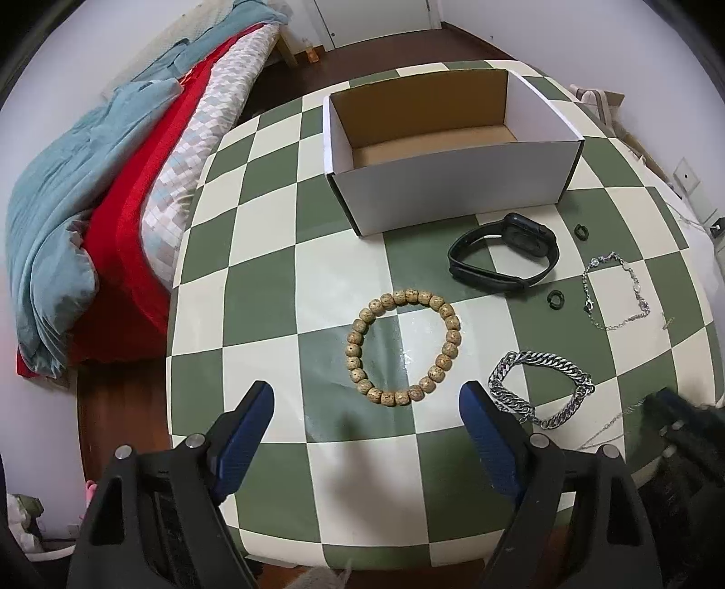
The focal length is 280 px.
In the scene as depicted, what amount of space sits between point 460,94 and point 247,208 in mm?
243

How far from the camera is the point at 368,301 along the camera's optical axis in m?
0.193

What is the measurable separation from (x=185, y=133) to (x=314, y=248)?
18.56 inches

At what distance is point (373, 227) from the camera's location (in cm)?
20.2

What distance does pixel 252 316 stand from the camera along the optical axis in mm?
214

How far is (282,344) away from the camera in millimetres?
199

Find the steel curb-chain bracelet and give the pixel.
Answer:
(548,359)

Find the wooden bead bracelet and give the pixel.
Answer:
(447,314)

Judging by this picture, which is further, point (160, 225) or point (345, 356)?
point (160, 225)

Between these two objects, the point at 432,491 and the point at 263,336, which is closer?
the point at 432,491

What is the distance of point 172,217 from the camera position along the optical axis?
31.0cm

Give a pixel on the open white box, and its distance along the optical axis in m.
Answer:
[453,181], 0.160 m

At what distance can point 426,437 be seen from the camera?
0.504 ft

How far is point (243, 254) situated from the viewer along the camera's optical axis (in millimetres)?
240

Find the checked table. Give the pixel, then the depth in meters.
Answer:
[263,281], 0.223 meters

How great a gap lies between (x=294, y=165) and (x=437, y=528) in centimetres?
34.6

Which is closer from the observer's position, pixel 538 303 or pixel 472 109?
pixel 538 303

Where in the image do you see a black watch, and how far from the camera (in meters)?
(503, 258), 0.178 meters

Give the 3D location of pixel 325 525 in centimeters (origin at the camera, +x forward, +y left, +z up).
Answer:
(14.6, 2.7, -14.9)

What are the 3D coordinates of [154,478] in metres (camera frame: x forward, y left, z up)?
(0.052, 0.062, -0.050)

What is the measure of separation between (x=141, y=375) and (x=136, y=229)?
0.837 meters

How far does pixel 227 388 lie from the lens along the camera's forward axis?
0.199 m
